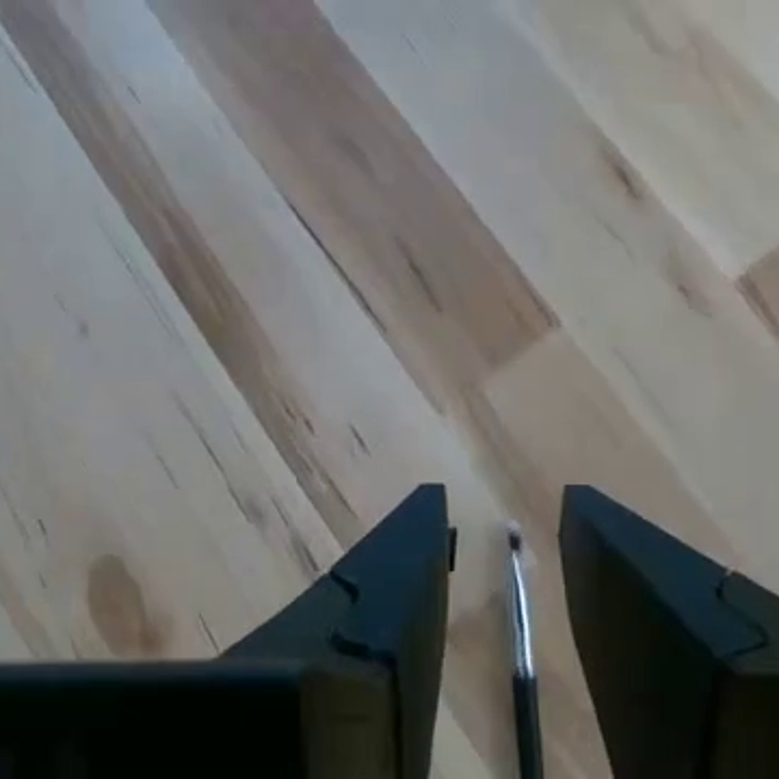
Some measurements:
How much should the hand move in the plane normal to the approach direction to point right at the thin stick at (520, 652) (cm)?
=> right: 0.9, down: 7.7
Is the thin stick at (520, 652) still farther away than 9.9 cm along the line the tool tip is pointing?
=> No.
